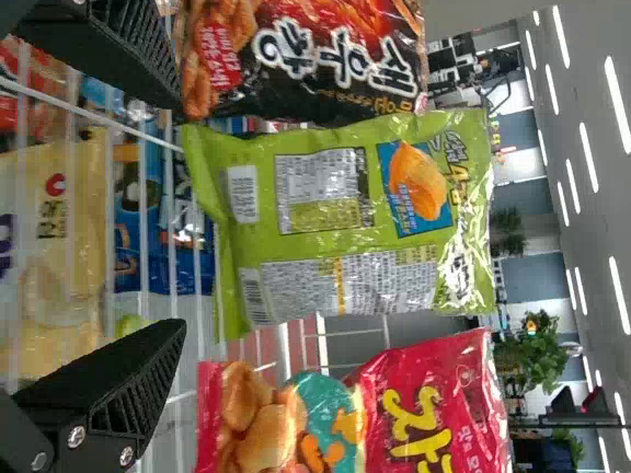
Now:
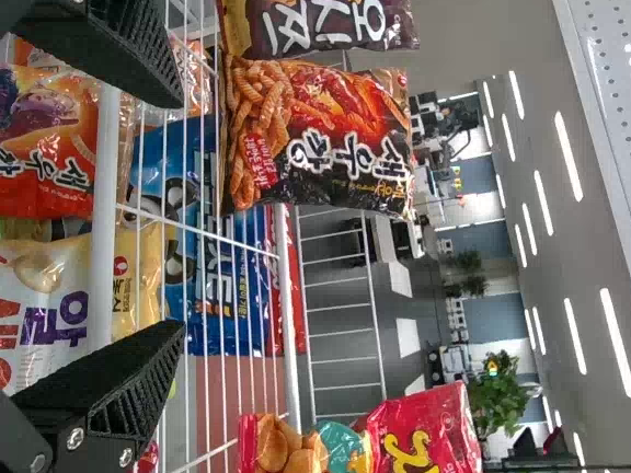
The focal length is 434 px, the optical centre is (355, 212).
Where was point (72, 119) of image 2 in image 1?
out of view
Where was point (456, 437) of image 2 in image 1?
[475, 395]
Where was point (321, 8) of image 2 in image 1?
out of view
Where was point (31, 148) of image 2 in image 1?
out of view
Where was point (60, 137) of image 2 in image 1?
out of view
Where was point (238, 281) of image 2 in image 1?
hidden
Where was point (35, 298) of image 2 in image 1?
out of view
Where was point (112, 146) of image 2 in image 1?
out of view
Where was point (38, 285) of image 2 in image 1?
out of view
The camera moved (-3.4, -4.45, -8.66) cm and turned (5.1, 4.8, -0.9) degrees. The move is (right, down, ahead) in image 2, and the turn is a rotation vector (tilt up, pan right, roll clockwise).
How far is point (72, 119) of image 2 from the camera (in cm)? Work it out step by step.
Same point in image 1: out of view, so can't triangulate
Depth ≈ 41.1 cm
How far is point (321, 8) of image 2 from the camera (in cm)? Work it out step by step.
Same point in image 1: out of view, so can't triangulate
Depth ≈ 45.5 cm
